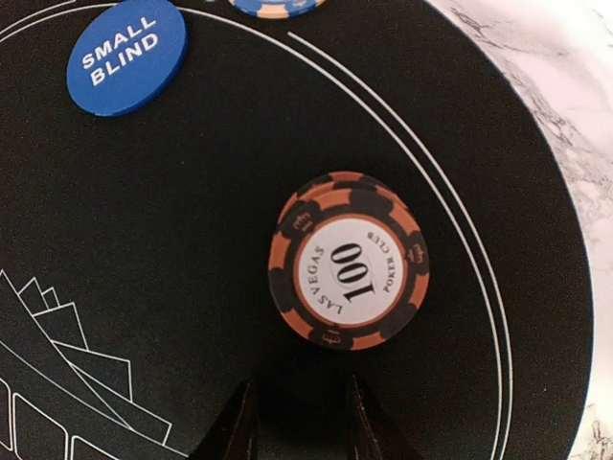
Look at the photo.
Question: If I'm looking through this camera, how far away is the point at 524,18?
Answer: About 9.9cm.

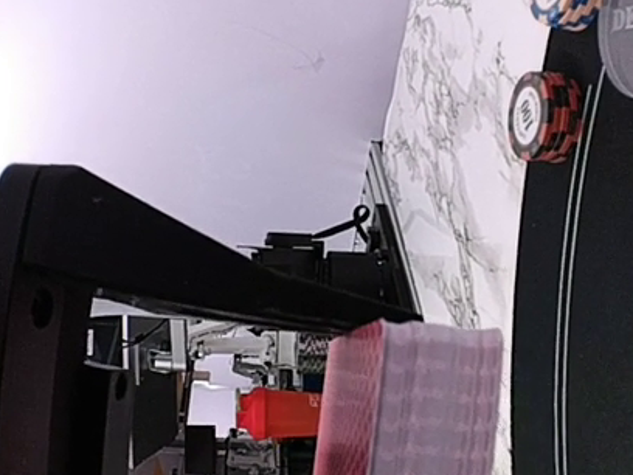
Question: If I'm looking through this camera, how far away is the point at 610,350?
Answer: About 17.4cm.

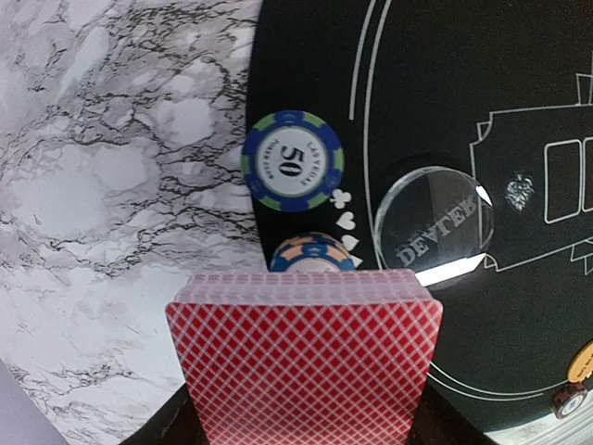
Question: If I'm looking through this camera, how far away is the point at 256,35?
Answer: About 11.7cm.

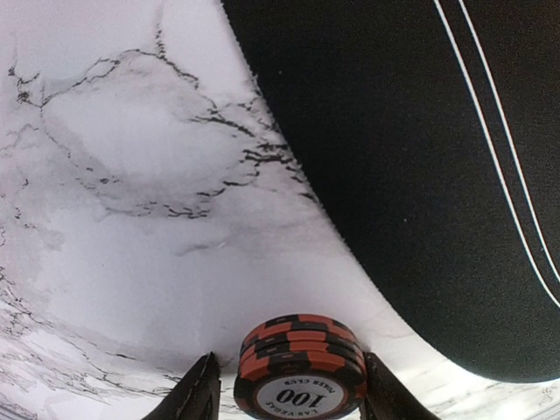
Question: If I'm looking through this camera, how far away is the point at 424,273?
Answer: About 7.6cm.

